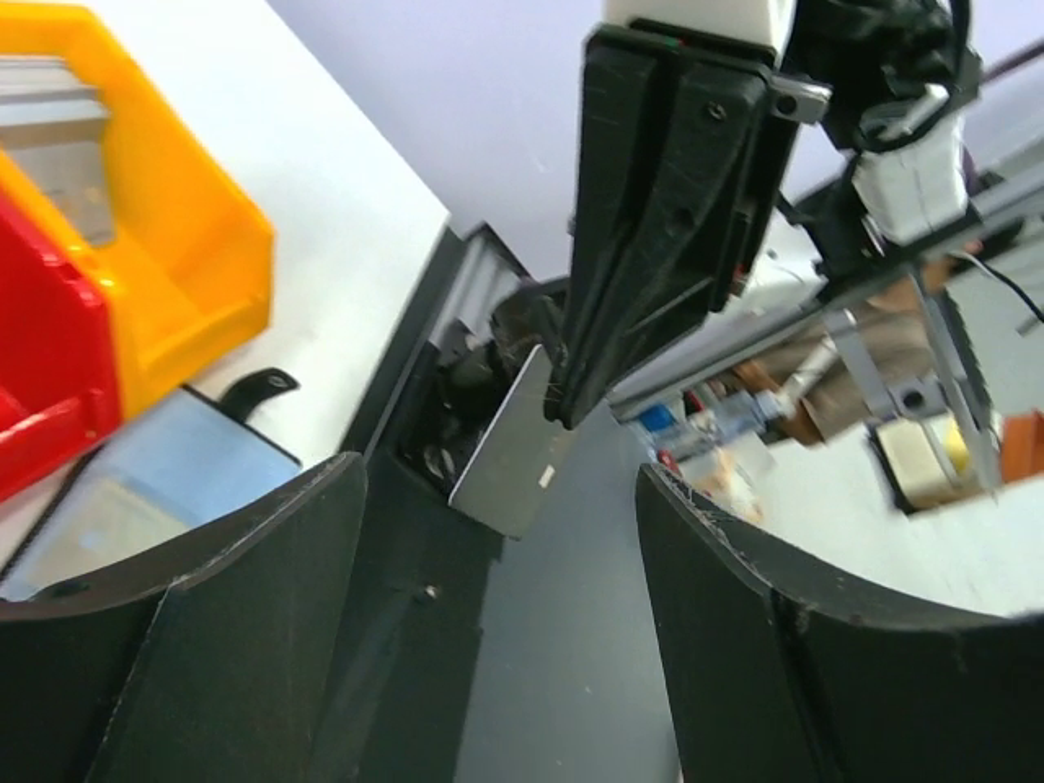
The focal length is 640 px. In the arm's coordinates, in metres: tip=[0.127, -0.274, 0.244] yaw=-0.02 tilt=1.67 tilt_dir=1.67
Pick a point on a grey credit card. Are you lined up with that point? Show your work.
Grey credit card: pixel (519, 455)
Spot straight below the gripper: (63, 713)
Offset right in the picture ≈ 0.057 m
Offset up in the picture ≈ 0.071 m
Picture right, in the arm's axes = (cos(yaw), sin(yaw)) = (cos(-0.02), sin(-0.02)) = (1.000, -0.020)
Picture up, in the arm's axes = (-sin(yaw), cos(yaw)) = (0.020, 1.000)
Move = offset right · picture right + offset up · picture up = 0.057 · (1.000, -0.020) + 0.071 · (0.020, 1.000) = (0.058, 0.070) m
Goal = tip + move = (0.127, -0.274) + (0.058, 0.070) = (0.185, -0.204) m
Length of the move = √(0.058² + 0.070²) = 0.091 m
Lined up (within 0.02 m)? 0.091 ≥ 0.02, so no
